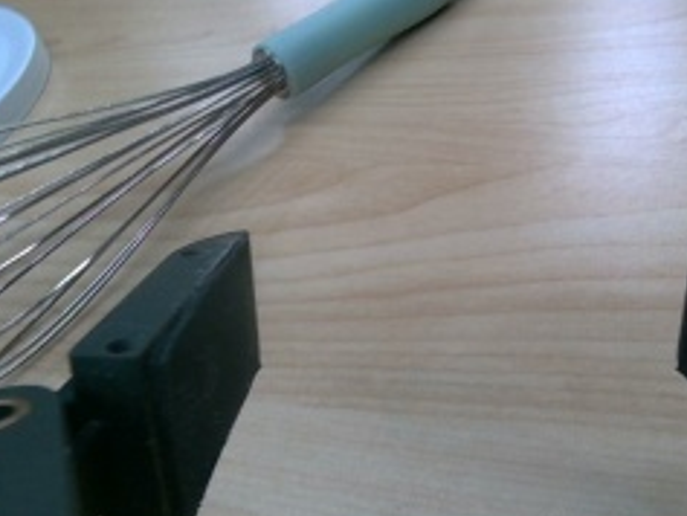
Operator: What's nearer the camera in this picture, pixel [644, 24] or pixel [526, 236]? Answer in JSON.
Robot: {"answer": "pixel [526, 236]"}
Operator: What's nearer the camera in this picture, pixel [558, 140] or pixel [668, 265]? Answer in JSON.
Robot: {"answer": "pixel [668, 265]"}
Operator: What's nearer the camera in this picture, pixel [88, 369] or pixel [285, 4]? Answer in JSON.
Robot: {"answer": "pixel [88, 369]"}
